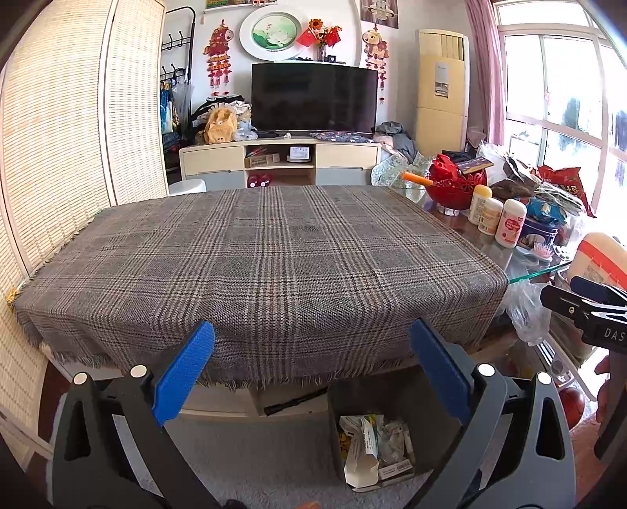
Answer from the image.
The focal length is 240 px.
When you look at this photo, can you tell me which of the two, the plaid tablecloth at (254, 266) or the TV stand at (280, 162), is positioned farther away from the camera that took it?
the TV stand
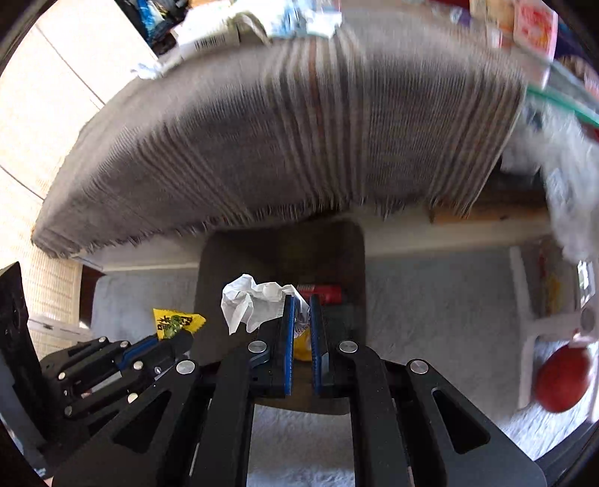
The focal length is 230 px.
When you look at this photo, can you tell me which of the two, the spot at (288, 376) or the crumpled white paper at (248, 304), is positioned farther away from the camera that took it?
the crumpled white paper at (248, 304)
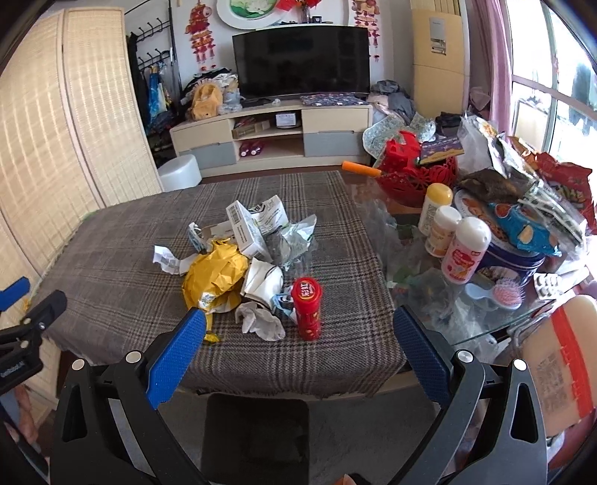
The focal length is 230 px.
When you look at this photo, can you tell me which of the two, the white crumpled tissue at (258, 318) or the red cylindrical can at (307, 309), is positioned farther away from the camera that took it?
the white crumpled tissue
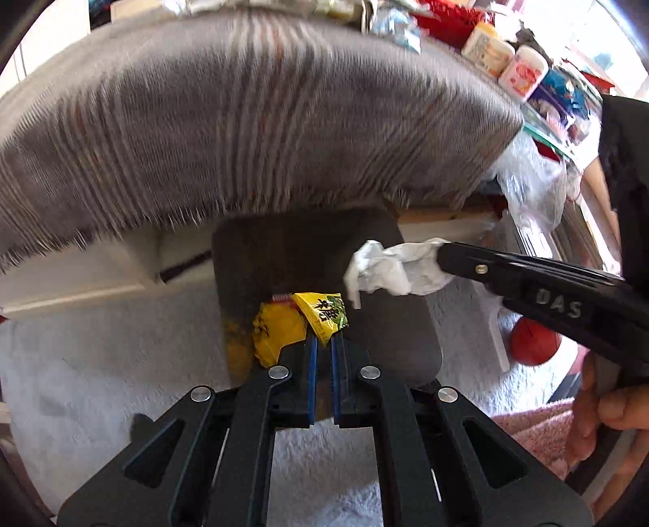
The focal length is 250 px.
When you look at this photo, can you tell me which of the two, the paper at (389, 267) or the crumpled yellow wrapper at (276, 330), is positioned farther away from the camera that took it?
the crumpled yellow wrapper
